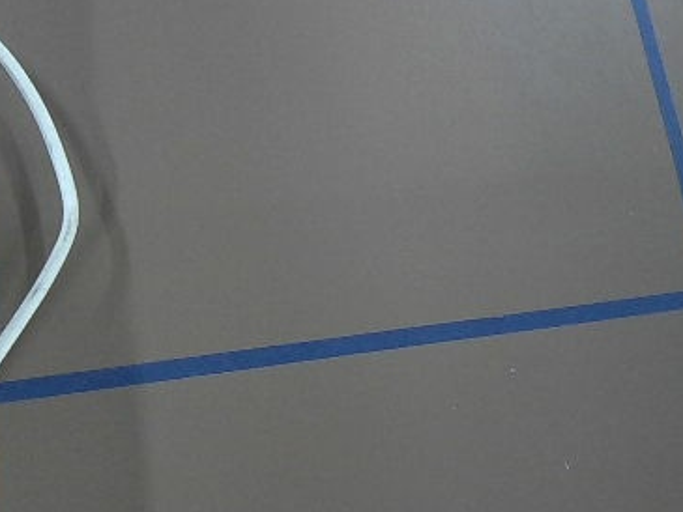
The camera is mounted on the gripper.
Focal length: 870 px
(1) Pixel column 246, row 372 is how far from the camera in millimetres? Answer in a sentence.
Solution: The depth is 448 millimeters.
(2) Estimate depth: pixel column 27, row 157. In millimetres, please. Answer in a sentence.
Solution: The depth is 450 millimeters.
(3) From the camera, how far is pixel column 251, row 438 in millimetres? Answer in a sentence.
Solution: It's roughly 442 millimeters from the lens.
(4) Which of pixel column 60, row 187 and pixel column 549, row 260 is the camera farther from? Answer in a sentence.
Solution: Pixel column 549, row 260 is further.
(5) So is pixel column 100, row 182 further from the camera than 250 millimeters, would you say? Yes or no?
Solution: yes
(6) Say the depth of pixel column 171, row 428. In millimetres, please. Tell me briefly.
Solution: About 435 millimeters.
